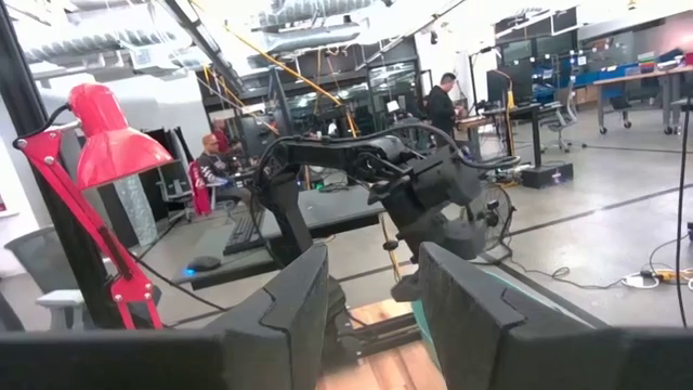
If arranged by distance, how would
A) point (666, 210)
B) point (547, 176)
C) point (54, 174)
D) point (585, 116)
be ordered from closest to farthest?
1. point (54, 174)
2. point (666, 210)
3. point (547, 176)
4. point (585, 116)

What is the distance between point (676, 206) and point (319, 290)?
4.07 meters

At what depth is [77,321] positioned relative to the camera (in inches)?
67.54

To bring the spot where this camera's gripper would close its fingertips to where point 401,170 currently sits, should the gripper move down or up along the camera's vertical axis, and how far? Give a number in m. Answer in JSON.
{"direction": "up", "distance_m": 0.054}

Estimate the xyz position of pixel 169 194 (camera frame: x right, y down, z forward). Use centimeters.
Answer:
(-303.8, -4.3, 609.3)

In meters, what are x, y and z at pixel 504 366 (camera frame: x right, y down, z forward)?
(0.028, 0.030, 0.061)

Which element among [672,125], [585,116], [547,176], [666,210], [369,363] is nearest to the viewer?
[369,363]

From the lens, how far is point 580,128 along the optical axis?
19.816 feet

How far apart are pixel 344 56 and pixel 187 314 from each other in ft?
14.60

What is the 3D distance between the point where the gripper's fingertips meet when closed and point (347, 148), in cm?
43.1

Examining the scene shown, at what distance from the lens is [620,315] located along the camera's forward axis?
186.5cm

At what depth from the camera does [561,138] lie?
5743mm

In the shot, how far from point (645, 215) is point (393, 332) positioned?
10.819 feet

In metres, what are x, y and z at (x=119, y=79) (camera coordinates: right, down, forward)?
(-3.393, -1.778, 5.262)

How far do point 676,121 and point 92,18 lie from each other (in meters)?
7.65

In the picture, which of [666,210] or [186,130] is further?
[186,130]

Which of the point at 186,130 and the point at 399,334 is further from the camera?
the point at 186,130

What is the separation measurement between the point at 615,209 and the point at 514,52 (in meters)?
3.26

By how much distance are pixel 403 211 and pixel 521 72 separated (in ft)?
14.67

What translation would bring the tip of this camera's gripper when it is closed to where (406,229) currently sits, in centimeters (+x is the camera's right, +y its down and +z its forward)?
(8.0, 2.7, 39.1)

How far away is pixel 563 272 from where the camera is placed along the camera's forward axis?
2.38m

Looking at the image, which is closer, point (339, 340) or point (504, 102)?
point (339, 340)

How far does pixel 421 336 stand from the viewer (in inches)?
29.05

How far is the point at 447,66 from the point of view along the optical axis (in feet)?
18.19

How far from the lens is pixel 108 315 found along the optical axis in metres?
0.57

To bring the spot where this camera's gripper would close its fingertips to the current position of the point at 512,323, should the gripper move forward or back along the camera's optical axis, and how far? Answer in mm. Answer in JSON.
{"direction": "back", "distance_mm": 50}

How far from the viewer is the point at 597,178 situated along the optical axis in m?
4.08
